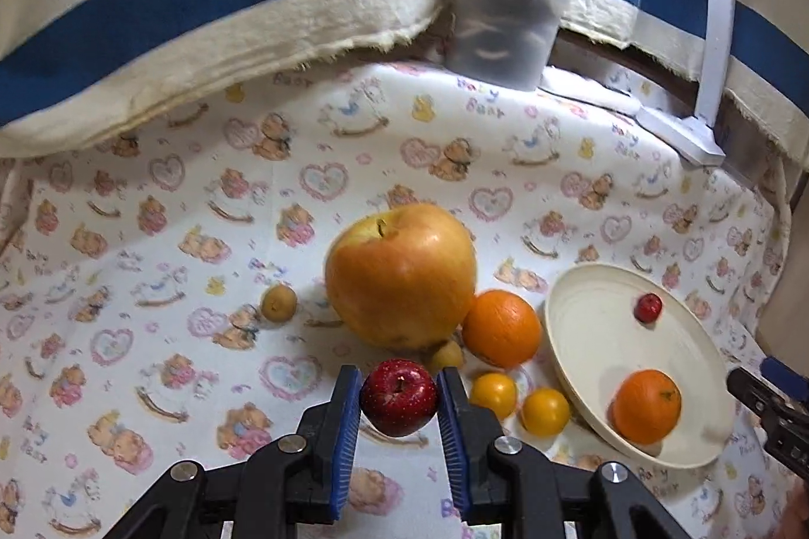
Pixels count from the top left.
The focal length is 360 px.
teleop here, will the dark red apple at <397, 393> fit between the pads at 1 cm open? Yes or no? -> no
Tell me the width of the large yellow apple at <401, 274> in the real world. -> 7.9 cm
